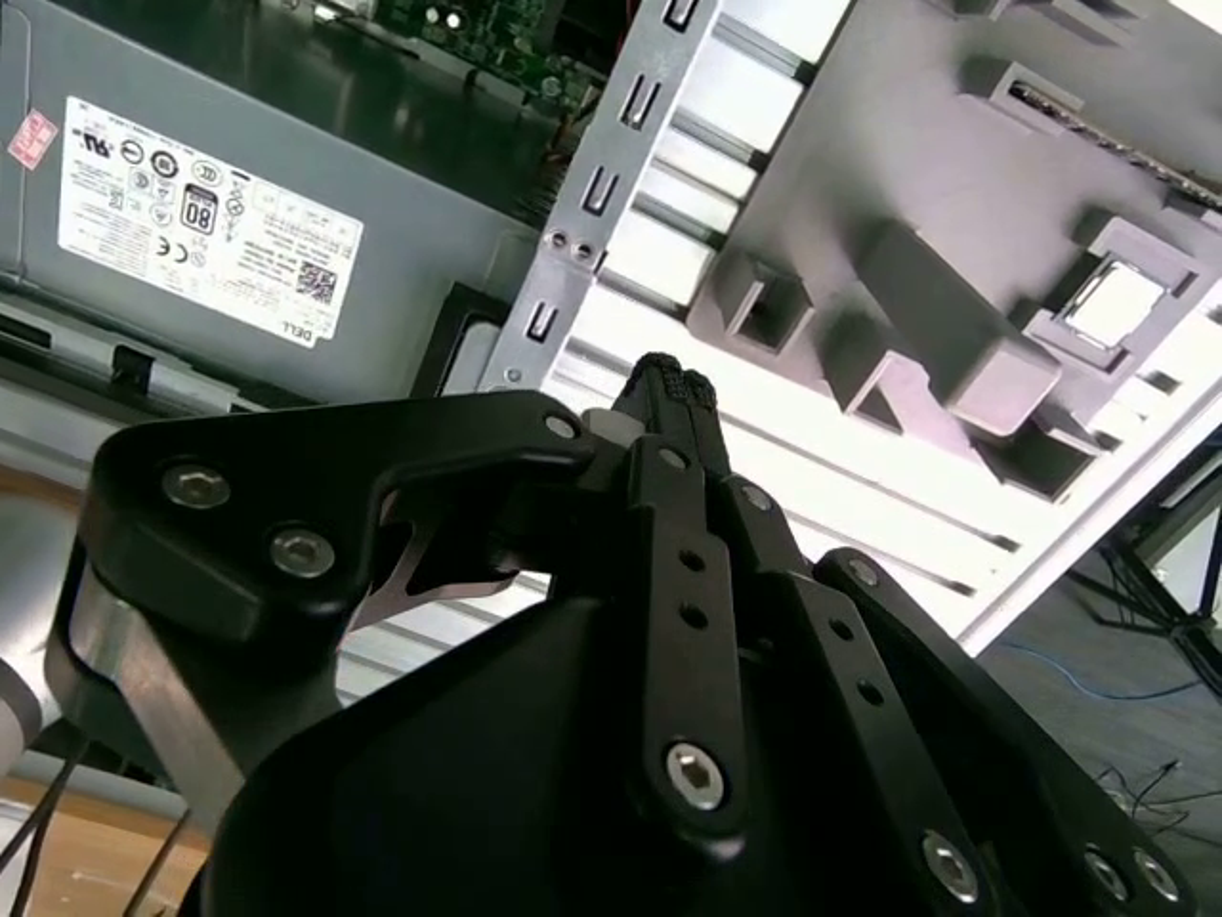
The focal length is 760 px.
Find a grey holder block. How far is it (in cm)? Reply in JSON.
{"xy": [990, 377], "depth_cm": 23.1}
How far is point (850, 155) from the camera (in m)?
0.33
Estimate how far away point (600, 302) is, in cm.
37.8
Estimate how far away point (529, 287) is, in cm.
19.6
